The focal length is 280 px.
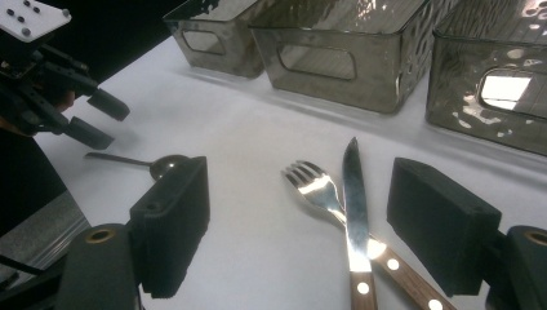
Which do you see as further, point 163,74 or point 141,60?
point 141,60

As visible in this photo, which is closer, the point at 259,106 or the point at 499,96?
the point at 499,96

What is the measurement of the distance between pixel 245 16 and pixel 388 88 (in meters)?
0.181

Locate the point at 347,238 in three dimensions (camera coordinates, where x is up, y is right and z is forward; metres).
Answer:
(-0.052, 0.047, 0.176)

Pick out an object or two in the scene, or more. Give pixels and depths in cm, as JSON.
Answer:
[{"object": "steel fork", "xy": [316, 187], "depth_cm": 20.4}, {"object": "wooden-handled knife", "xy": [354, 199], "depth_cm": 19.2}]

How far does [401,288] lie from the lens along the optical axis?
15.0cm

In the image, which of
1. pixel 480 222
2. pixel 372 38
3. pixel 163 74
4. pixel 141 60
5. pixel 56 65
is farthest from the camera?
pixel 141 60

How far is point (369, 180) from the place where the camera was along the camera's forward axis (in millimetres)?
211

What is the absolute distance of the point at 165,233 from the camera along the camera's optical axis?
0.220 feet

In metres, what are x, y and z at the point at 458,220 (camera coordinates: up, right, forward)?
(-0.016, 0.046, 0.069)

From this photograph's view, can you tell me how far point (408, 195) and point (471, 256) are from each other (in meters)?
0.024

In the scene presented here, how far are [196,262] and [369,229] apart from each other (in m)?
0.126

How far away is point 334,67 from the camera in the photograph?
25.6cm

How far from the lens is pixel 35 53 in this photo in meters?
0.270

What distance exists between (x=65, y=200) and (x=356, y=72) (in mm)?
1476

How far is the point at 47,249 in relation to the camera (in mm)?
1137

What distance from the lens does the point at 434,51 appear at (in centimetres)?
18.2

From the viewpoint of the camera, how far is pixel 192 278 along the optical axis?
0.199m
